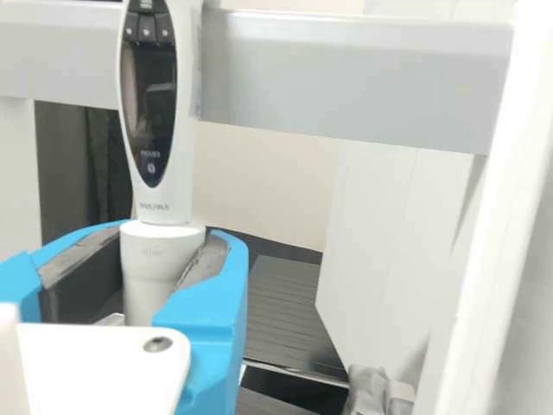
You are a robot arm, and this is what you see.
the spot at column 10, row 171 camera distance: 22.6cm
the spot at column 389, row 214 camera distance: 32.6cm
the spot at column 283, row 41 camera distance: 16.3cm
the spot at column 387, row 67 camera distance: 15.5cm
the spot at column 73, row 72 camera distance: 19.2cm
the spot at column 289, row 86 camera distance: 16.7cm
